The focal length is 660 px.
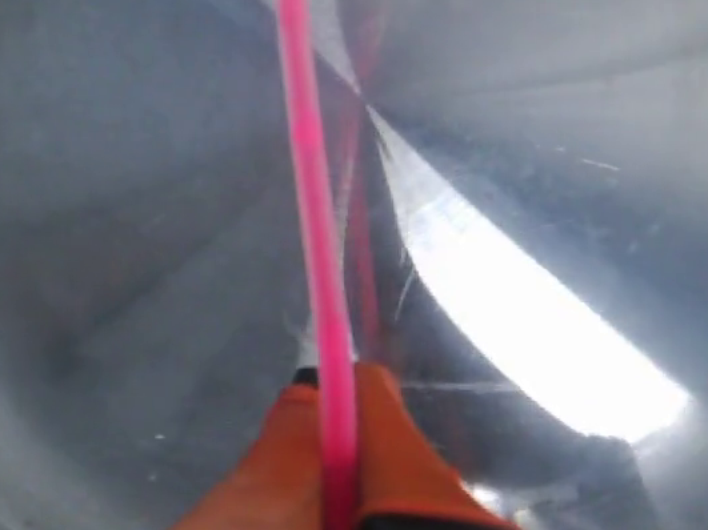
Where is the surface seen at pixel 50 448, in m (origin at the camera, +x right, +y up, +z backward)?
(-0.074, -0.044, -0.161)

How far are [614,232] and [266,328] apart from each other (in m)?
0.084

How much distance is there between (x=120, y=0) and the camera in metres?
0.165

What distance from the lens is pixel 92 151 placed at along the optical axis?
164 millimetres

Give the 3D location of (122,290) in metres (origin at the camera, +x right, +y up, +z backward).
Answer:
(-0.057, -0.006, -0.162)

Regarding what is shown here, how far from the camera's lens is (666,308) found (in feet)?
0.492

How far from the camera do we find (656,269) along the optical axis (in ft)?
0.494

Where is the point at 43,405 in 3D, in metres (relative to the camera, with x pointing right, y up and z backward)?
(-0.076, -0.034, -0.162)

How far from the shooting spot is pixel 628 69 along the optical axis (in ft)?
0.504

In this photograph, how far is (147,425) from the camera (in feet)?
0.526

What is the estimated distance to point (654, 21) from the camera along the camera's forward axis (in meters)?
0.153

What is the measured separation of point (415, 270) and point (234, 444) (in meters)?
0.060

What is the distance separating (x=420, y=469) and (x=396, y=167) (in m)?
0.090

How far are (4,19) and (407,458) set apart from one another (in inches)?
6.08

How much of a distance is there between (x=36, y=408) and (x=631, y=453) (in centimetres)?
13.9

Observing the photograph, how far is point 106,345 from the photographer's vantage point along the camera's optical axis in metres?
0.162

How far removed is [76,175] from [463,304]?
101 millimetres

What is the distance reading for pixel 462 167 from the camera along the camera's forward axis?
0.157 metres
